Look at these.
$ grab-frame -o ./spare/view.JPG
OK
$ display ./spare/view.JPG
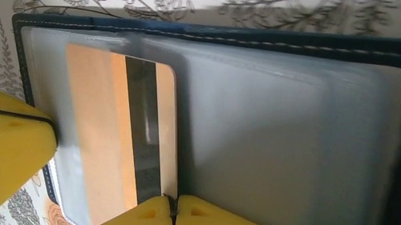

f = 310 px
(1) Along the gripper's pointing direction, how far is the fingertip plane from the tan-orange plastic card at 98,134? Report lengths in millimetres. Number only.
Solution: 24
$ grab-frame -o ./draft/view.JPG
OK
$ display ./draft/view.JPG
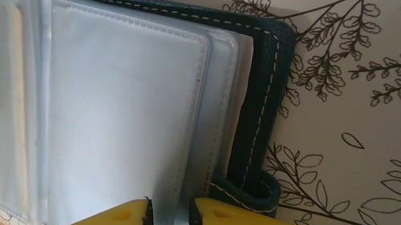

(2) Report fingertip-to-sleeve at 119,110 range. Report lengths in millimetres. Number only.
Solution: 35
